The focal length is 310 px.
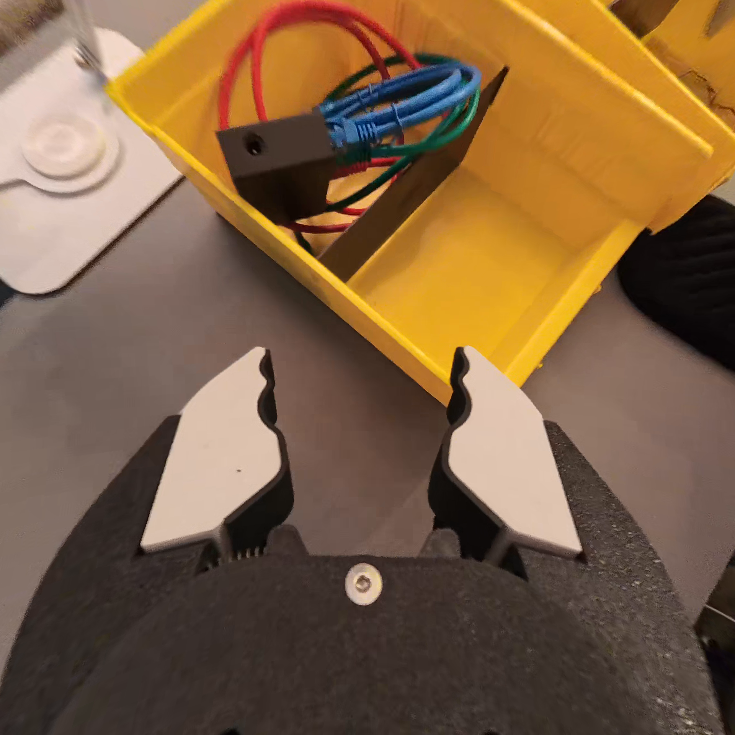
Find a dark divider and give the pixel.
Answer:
(397, 206)

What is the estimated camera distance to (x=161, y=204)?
26.7 centimetres

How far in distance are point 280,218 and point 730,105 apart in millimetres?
428

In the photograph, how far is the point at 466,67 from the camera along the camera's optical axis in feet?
0.64

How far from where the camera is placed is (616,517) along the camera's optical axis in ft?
0.21

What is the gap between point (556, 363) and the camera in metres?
0.27

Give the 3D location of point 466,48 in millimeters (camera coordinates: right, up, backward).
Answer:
(71, 226, -219)

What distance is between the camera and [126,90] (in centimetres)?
17.1

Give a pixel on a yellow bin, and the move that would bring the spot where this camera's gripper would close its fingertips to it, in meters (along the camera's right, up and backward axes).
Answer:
(537,131), offset (0.127, 0.167, -0.085)

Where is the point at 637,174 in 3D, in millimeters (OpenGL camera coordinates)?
(183, 131, -209)

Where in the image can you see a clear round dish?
(59,151)

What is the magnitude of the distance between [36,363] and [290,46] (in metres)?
0.31

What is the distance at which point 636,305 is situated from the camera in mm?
275

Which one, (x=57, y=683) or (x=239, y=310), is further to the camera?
(x=239, y=310)

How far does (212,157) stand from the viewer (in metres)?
0.23

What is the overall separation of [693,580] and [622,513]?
1.003 feet

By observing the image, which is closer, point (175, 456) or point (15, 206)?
point (175, 456)

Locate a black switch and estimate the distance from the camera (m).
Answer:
[278,155], 0.151 m

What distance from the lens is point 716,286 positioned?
261mm

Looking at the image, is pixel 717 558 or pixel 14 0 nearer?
pixel 14 0

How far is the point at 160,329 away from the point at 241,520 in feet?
0.80
